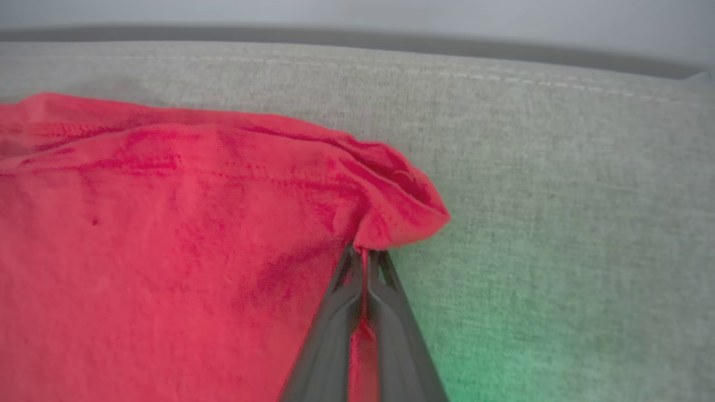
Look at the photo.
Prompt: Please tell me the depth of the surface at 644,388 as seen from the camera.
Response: 9.4cm.

